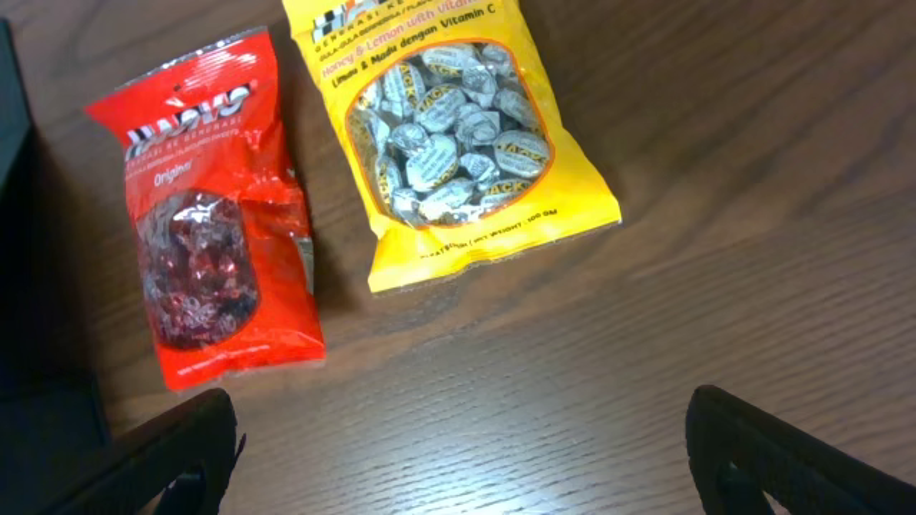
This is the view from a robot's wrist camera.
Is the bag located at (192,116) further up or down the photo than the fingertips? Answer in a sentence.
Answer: The bag located at (192,116) is further up in the photo.
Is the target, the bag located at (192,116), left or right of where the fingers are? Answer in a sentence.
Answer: Relative to the gripper, the bag located at (192,116) is on the left.
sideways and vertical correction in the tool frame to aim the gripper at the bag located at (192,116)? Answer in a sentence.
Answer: The alignment correction needed for the bag located at (192,116) in the end effector's frame is 13.8 centimetres left and 3.7 centimetres up.
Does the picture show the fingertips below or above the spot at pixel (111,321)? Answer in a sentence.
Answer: The fingertips appear below the spot at pixel (111,321) in the picture.
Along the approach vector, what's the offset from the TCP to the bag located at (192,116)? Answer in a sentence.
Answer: The axial distance from the jaws to the bag located at (192,116) is 17.6 centimetres.
